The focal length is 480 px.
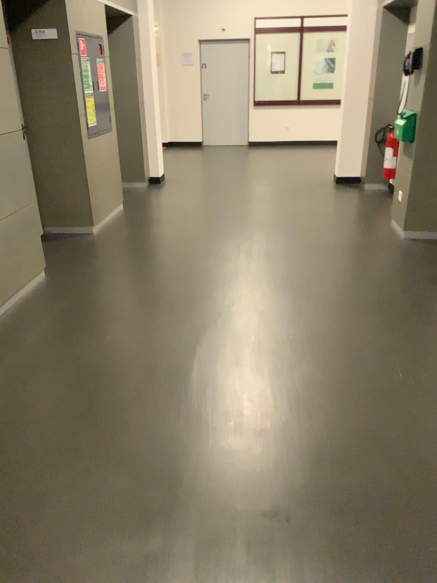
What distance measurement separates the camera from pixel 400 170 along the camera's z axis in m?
4.53

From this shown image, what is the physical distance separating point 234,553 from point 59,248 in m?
3.42

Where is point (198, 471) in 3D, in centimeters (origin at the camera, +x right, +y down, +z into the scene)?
(-8, 73, 188)

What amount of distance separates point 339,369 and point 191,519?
3.88ft

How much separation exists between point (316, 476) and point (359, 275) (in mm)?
2076

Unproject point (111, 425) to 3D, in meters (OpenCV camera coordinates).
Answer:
(-0.47, 0.62, 2.14)

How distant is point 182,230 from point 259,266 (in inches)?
47.5

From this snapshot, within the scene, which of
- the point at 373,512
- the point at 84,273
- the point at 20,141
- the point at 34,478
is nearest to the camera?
the point at 373,512

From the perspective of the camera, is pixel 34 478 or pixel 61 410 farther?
pixel 61 410

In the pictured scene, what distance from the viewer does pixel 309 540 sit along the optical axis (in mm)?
1604

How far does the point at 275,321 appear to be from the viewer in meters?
3.01

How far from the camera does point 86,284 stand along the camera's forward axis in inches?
141

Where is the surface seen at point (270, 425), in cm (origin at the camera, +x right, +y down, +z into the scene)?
(23, 62, 212)

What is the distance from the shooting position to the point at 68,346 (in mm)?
2775

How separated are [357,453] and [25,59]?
160 inches

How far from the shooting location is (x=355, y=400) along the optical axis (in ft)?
7.49

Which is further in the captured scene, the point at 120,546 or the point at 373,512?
the point at 373,512

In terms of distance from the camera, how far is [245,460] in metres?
1.93

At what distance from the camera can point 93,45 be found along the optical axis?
4543mm

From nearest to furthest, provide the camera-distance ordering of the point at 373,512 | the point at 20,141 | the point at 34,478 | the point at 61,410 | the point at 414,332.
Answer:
the point at 373,512, the point at 34,478, the point at 61,410, the point at 414,332, the point at 20,141

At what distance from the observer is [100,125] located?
15.9 ft

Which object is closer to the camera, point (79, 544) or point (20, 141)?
point (79, 544)

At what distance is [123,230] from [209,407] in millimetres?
2934
